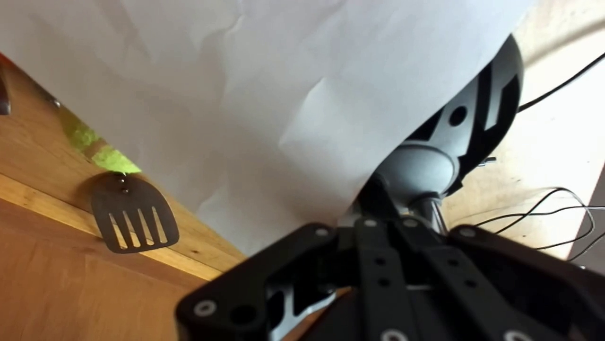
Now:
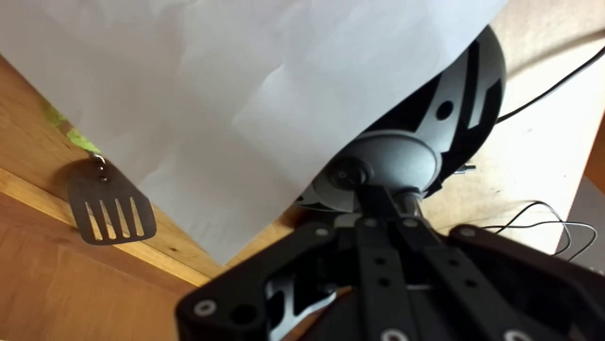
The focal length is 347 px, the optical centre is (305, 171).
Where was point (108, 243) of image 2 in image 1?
[133, 251]
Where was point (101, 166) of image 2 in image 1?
[122, 179]
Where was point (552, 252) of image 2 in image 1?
[571, 238]
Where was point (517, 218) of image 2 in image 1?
[539, 205]
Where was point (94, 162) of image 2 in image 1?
[115, 175]
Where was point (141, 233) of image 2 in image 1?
[164, 240]
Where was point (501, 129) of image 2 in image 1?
[522, 118]
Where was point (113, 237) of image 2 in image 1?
[137, 245]
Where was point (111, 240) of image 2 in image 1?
[136, 248]
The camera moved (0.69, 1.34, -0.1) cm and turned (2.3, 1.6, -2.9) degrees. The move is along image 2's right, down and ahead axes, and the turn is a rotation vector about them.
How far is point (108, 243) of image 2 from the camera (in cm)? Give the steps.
In image 1: (133, 251)
Lens distortion: small
Without the rotation = (133, 251) rotated by (-2.3, -1.6, 2.9) degrees = (115, 258)
Parallax in y = 258 - 243 = 15 px
Pixels from centre = 258 - 171 = 87 px
Depth = (focal length * move down - pixels from centre * move ahead) / parallax = (347 * 1.34 - 87 * (-0.1)) / 15 = (464.98 - (-8.7)) / 15 = 473.68 / 15 = 31.6 cm
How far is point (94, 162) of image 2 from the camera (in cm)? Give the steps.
In image 1: (115, 175)
Lens distortion: small
Without the rotation = (115, 175) rotated by (-2.3, -1.6, 2.9) degrees = (102, 179)
Parallax in y = 179 - 162 = 17 px
Pixels from centre = 179 - 171 = 8 px
Depth = (focal length * move down - pixels from centre * move ahead) / parallax = (347 * 1.34 - 8 * (-0.1)) / 17 = (464.98 - (-0.8)) / 17 = 465.78 / 17 = 27.4 cm
